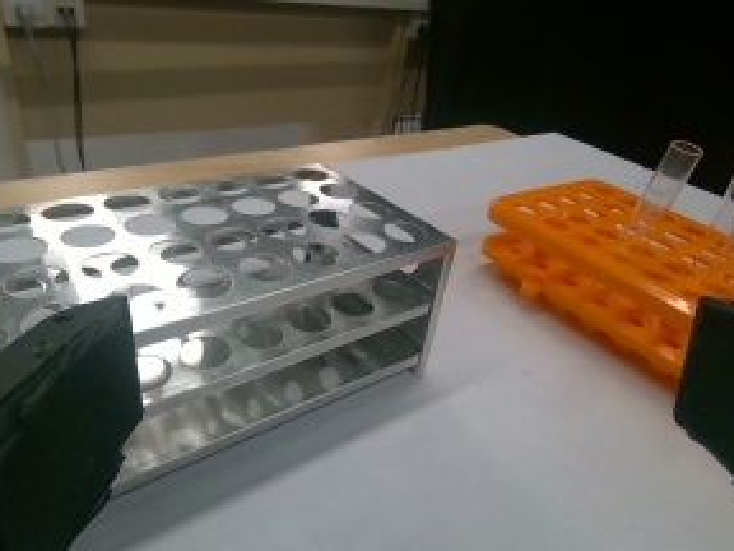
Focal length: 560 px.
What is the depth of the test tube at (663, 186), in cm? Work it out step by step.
True size ~ 5.1 cm
Edges: (635, 236), (689, 144)
Size in the image = sqrt((689 - 635)**2 + (236 - 144)**2) = 107 px
Distance from the camera = focal length * true size / size in the image = 560 * 5.1 / 107 = 26.7 cm
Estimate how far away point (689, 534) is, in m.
0.22
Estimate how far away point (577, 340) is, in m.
0.32
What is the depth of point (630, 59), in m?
1.20
